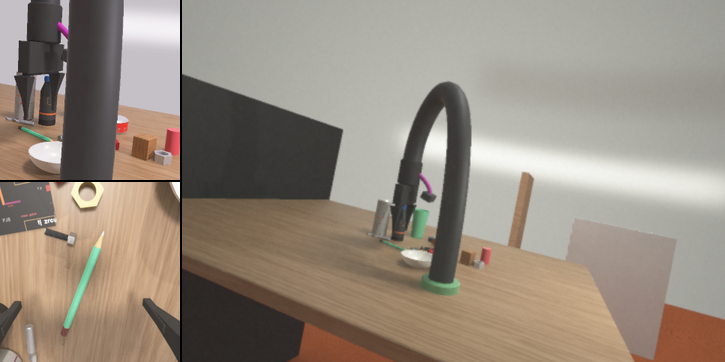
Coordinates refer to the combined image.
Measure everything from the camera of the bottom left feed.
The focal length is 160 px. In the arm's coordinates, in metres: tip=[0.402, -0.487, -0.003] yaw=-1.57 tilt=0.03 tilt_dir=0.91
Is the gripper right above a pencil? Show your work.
Pencil: pixel (82, 285)
Where the gripper would land: (81, 283)
Error right in the image ≈ 0.001 m
Error up in the image ≈ -0.003 m
Image right, in the arm's axes = (cos(yaw), sin(yaw)) = (cos(-1.57), sin(-1.57)) = (0.001, -1.000)
Image up, in the arm's axes = (-sin(yaw), cos(yaw)) = (1.000, 0.001)
Move = error right × image right + error up × image up = 0.001 × (0.001, -1.000) + (-0.003) × (1.000, 0.001) = (-0.003, -0.001) m
Target = tip + move = (0.402, -0.487) + (-0.003, -0.001) = (0.399, -0.488) m
Length of the move = √((-0.003)² + (-0.001)²) = 0.003 m
Lined up (within 0.02 m)? 0.003 < 0.02, so yes
